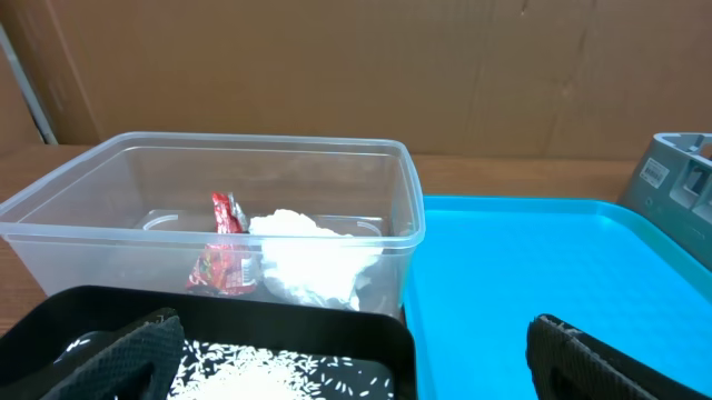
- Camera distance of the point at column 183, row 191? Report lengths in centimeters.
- About 42.6cm from the camera.
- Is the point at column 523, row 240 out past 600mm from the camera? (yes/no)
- No
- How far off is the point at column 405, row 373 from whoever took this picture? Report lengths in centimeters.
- It's about 24.7cm away.
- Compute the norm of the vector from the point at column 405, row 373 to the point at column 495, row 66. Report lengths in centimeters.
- ~47.2cm
